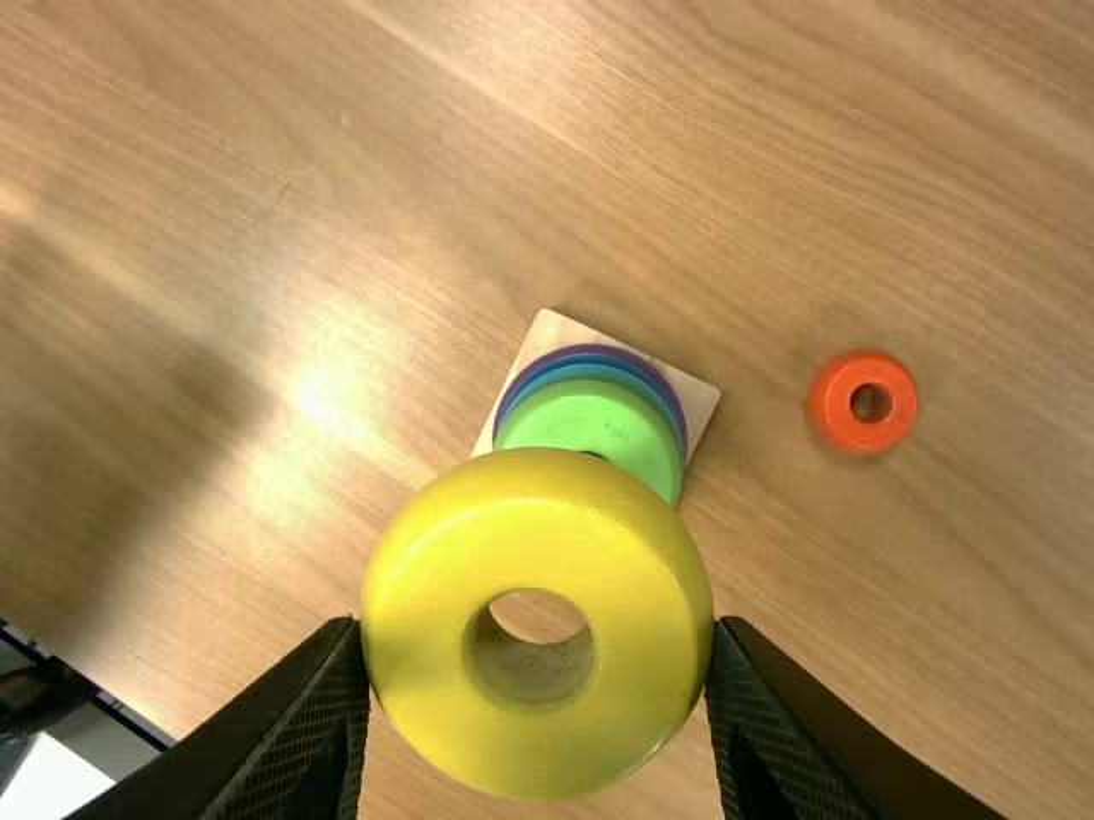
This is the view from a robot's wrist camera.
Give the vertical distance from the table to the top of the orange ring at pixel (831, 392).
Approx. 20mm.
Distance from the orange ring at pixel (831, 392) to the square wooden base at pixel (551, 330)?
Approx. 118mm.
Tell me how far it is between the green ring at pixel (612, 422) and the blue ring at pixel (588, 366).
Approx. 53mm.
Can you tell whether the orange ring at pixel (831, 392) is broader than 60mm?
No.
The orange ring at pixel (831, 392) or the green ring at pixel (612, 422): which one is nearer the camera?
The green ring.
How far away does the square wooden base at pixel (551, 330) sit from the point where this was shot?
Approx. 276mm.
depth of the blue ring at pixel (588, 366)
Approx. 229mm.
